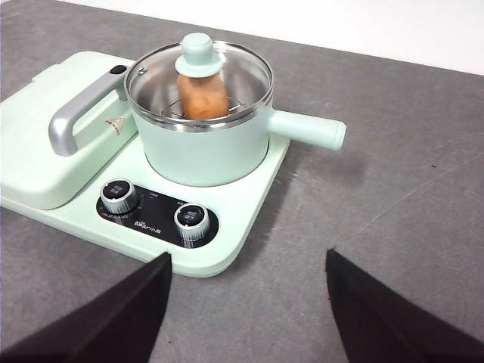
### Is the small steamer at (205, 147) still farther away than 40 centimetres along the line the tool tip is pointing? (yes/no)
No

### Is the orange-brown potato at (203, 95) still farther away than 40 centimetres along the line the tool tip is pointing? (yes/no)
No

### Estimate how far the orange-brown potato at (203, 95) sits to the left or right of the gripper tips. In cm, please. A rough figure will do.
5 centimetres to the left

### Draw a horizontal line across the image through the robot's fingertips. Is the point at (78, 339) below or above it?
Below

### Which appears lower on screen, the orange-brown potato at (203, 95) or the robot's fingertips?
The robot's fingertips

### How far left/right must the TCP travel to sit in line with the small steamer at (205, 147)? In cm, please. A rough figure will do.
4 centimetres to the left

